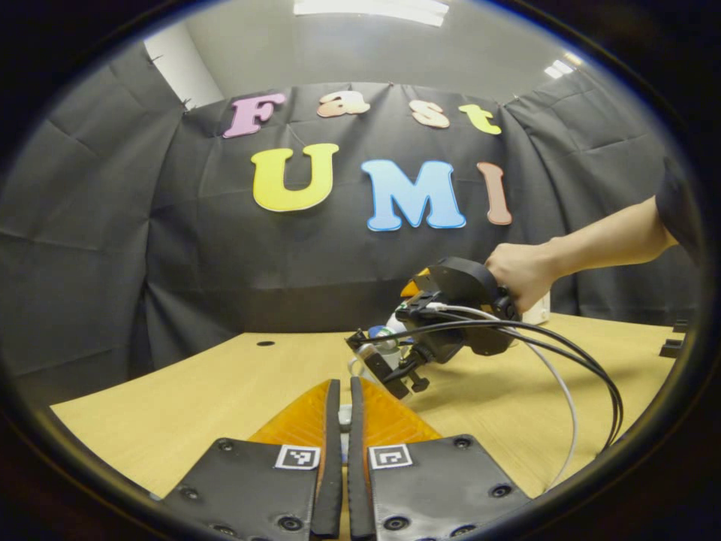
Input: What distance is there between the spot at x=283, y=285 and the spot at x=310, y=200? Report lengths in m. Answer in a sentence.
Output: The straight-line distance between the spot at x=283, y=285 and the spot at x=310, y=200 is 0.359 m.
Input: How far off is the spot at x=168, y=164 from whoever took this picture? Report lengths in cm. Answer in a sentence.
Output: The camera is separated from the spot at x=168, y=164 by 74.4 cm.
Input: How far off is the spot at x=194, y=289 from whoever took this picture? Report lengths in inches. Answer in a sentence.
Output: Looking through the camera, the spot at x=194, y=289 is about 30.4 in away.
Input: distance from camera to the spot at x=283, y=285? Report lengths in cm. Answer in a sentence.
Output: The spot at x=283, y=285 is at a depth of 81.9 cm.
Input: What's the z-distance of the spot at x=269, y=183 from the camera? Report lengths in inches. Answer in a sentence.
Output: The spot at x=269, y=183 has a depth from the camera of 32.2 in.
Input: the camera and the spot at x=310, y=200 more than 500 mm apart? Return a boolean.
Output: true
